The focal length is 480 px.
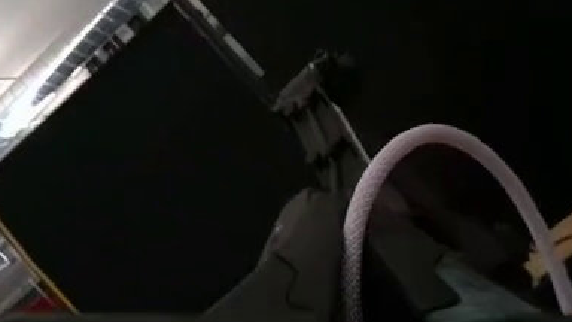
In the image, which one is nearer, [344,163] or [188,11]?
[344,163]

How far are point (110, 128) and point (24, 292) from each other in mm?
3709

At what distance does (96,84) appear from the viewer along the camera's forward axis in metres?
1.350

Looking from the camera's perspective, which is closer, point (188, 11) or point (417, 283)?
point (417, 283)

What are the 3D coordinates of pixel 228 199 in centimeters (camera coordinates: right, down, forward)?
(-15.6, 10.2, 133.0)

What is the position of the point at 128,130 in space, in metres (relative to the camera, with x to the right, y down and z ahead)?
(-0.440, -0.086, 1.352)

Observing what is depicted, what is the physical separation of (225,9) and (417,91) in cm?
56.6

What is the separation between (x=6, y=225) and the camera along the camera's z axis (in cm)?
137.8

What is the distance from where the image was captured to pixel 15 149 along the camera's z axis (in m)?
1.374

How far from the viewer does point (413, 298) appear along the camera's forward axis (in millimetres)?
63

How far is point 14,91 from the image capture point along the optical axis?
12.083 feet

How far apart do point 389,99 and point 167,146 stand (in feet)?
2.033

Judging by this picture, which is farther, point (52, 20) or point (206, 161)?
point (52, 20)

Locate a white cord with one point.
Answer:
(435, 136)

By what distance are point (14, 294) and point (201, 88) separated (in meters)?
3.964

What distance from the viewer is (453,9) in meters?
1.247

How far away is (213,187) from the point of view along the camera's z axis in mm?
1336

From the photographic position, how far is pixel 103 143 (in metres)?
1.358
